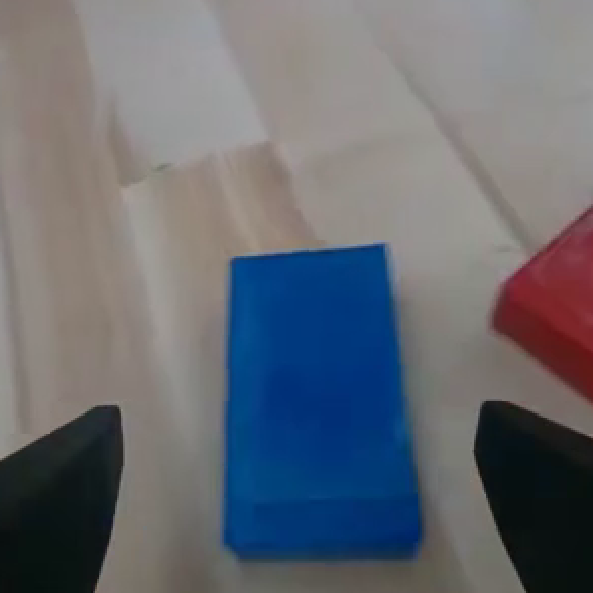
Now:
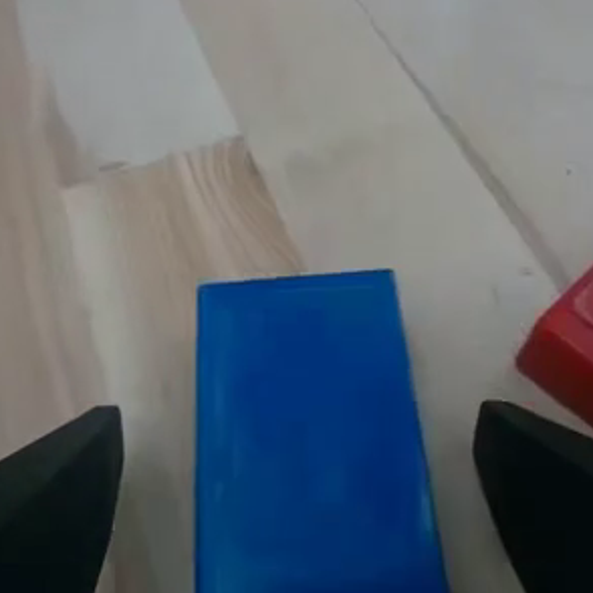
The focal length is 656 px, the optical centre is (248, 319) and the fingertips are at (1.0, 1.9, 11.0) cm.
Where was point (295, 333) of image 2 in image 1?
[307, 295]
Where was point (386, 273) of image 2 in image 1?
[381, 247]
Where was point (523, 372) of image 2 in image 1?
[492, 328]
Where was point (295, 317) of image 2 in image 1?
[307, 283]
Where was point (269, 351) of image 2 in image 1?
[286, 309]
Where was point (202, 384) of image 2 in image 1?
[233, 333]
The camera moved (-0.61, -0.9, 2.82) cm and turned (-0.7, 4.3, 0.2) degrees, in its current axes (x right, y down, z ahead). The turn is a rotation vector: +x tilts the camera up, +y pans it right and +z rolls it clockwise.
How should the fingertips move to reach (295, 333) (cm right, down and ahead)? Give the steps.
Same point in image 1: (307, 295)
Lens distortion: small
With the camera's turn undone = (307, 295) rotated by (0.7, -4.3, -0.2) degrees = (258, 287)
Parallax in y = 287 − 333 = -46 px
Pixels from centre = 287 − 319 = -32 px
Depth = (focal length × move down − pixels from centre × move ahead) / parallax = (656 × (-0.9) − (-32) × 2.82) / (-46) = (-590.4 − (-90.24)) / (-46) = -500.16 / (-46) = 10.9 cm
Right of the camera = (x − centre x) × depth / focal length = (295 − 248) × 10.9 / 656 = 0.8 cm
Down from the camera = (y − centre y) × depth / focal length = (333 − 319) × 10.9 / 656 = 0.2 cm
Offset = (right, down, depth) − fingertips = (0.8, 0.2, 10.9) − (1.0, 1.9, 11.0) = (-0.2, -1.7, -0.1) cm
Between the fingers? maybe
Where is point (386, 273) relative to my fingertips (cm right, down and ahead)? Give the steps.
Same point in image 1: (381, 247)
Lens distortion: small
With the camera's turn undone = (381, 247) rotated by (0.7, -4.3, -0.2) degrees = (330, 239)
Parallax in x = 330 − 386 = -56 px
Pixels from centre = 330 − 248 = 82 px
Depth = (focal length × move right − pixels from centre × move ahead) / parallax = (656 × (-0.61) − 82 × 2.82) / (-56) = (-400.16 − 231.24) / (-56) = -631.4 / (-56) = 11.3 cm
Right of the camera = (x − centre x) × depth / focal length = (386 − 248) × 11.3 / 656 = 2.4 cm
Down from the camera = (y − centre y) × depth / focal length = (273 − 319) × 11.3 / 656 = -0.8 cm
Offset = (right, down, depth) − fingertips = (2.4, -0.8, 11.3) − (1.0, 1.9, 11.0) = (1.4, -2.7, 0.3) cm
Between the fingers? no
